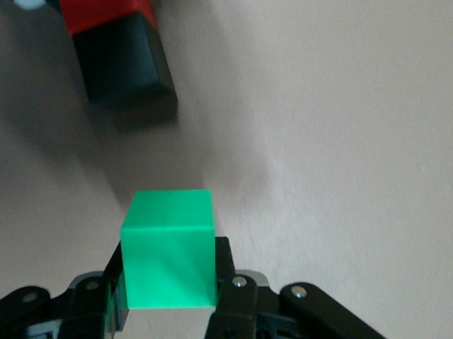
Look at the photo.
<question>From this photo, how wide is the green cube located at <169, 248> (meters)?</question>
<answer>My estimate is 0.035 m.</answer>
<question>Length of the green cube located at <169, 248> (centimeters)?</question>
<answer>close to 5.1 cm</answer>
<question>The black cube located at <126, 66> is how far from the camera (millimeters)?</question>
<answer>About 154 mm.</answer>
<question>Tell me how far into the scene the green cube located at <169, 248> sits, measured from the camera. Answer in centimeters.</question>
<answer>It's 12.3 cm away.</answer>
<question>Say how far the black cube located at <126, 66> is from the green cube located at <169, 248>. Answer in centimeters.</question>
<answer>Approximately 8.2 cm.</answer>
